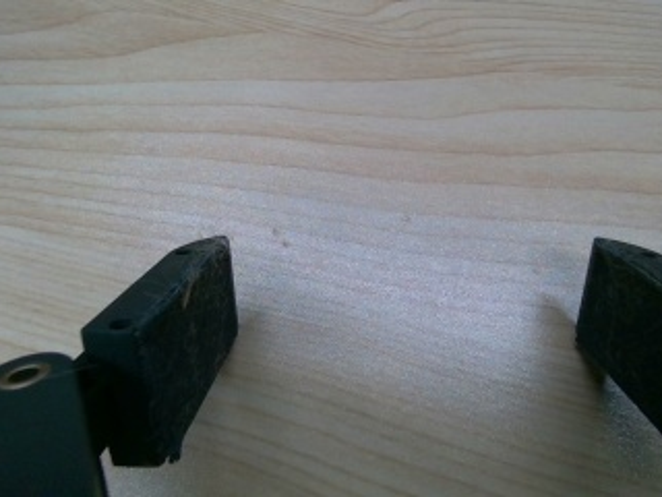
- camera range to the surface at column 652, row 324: 0.068 metres
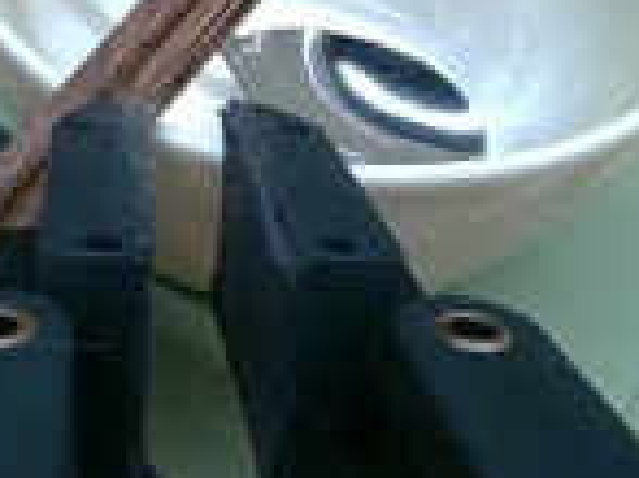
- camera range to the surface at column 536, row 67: 0.194 metres
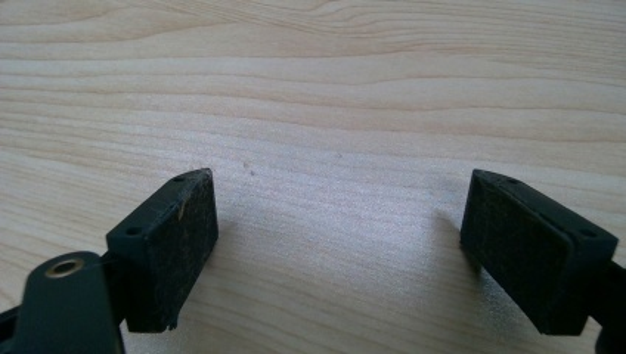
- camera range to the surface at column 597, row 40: 0.144 metres
